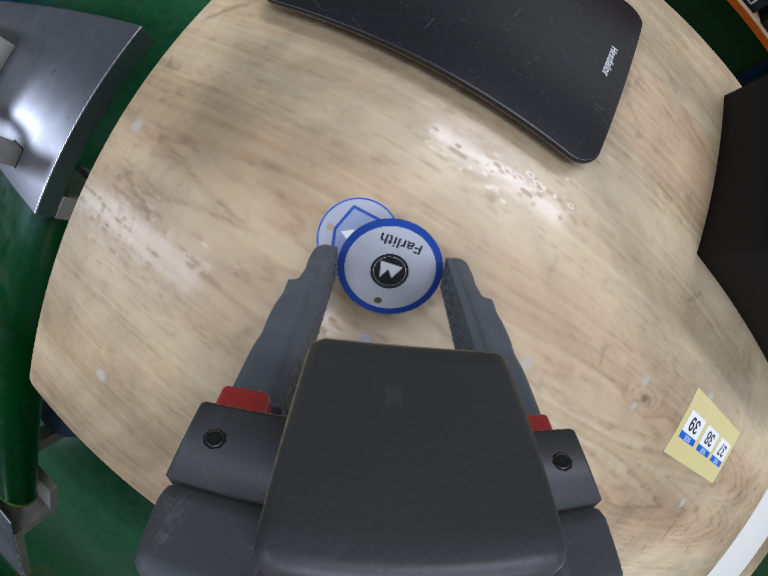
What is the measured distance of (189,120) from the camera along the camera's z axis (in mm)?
201

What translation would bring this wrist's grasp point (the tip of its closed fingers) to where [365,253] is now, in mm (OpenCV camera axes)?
(-12, -6, -5)

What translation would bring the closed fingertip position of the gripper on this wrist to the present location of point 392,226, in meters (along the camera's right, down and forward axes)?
(0.001, -0.018, -0.012)

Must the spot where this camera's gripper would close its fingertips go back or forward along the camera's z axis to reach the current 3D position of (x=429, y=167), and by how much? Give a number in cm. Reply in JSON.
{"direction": "forward", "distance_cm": 3.9}

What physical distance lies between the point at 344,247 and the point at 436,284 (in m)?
0.050

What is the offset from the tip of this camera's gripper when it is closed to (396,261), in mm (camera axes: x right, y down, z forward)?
(3, -2, -3)

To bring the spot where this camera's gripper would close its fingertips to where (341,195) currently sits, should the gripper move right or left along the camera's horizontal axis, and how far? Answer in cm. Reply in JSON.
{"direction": "left", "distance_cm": 3.0}

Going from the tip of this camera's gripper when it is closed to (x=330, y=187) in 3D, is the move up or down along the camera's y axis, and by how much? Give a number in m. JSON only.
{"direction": "up", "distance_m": 0.052}

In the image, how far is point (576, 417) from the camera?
21.7 cm

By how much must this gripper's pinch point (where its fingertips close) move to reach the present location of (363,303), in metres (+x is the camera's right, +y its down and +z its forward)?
(-0.014, 0.019, 0.009)

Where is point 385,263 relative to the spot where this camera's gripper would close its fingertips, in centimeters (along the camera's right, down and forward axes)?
(-0.2, -0.1, -0.2)

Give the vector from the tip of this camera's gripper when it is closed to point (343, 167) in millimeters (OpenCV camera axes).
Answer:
(-29, -66, 38)

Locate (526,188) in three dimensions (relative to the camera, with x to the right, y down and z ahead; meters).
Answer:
(0.096, -0.067, 0.209)

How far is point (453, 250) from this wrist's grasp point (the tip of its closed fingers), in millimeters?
59

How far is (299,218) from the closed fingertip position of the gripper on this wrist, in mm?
75

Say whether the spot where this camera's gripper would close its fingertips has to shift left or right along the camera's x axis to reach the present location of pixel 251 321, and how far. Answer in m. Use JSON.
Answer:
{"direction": "left", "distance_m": 0.088}

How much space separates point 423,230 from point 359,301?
0.050 m

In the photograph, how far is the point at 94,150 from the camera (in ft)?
3.151

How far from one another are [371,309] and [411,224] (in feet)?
0.166

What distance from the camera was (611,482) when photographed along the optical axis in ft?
0.725
